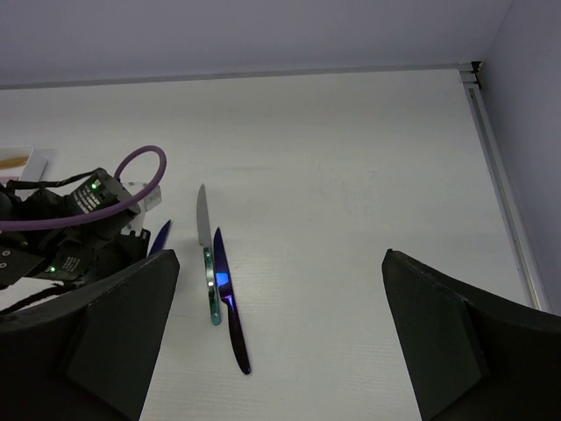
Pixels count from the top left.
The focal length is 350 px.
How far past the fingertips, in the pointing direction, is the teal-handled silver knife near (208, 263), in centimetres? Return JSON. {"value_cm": 18.8}
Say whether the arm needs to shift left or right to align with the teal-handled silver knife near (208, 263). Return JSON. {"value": "left"}
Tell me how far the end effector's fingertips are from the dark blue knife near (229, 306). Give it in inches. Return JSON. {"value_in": 13.6}
